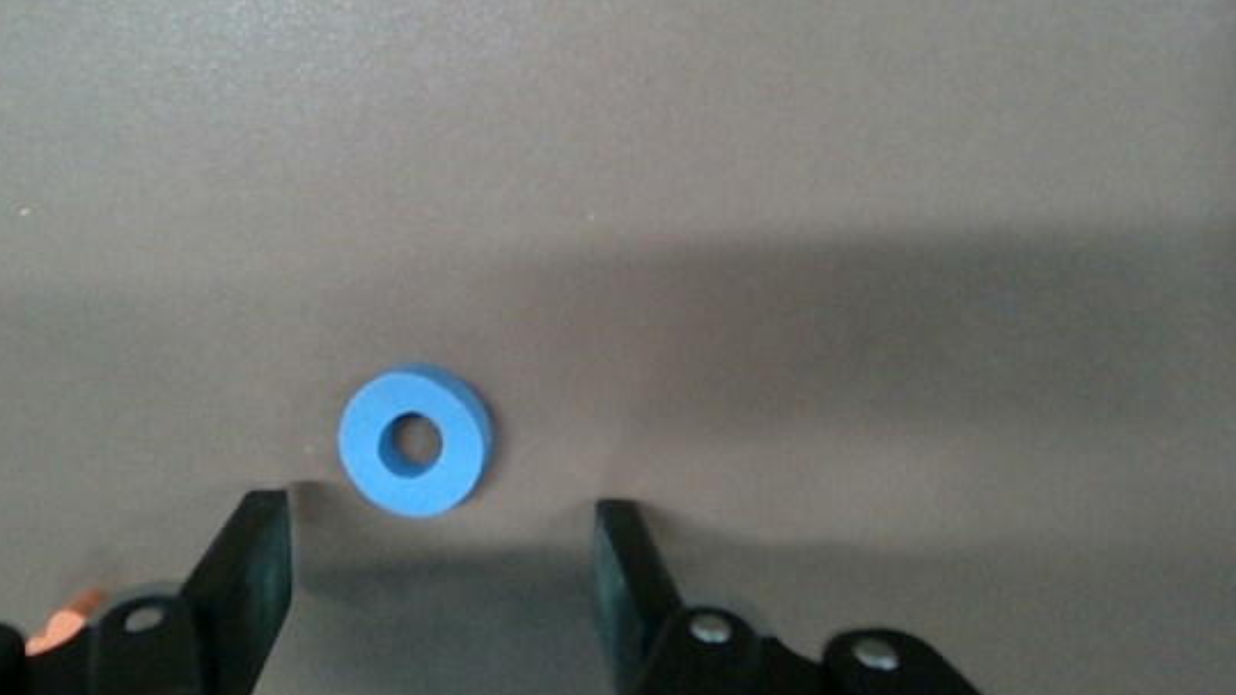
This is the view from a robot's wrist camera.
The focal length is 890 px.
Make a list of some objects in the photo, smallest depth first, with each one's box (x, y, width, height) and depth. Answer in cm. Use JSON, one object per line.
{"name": "blue ring", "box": [337, 365, 156, 151], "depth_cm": 15.1}
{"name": "orange object", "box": [25, 587, 83, 69], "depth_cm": 16.3}

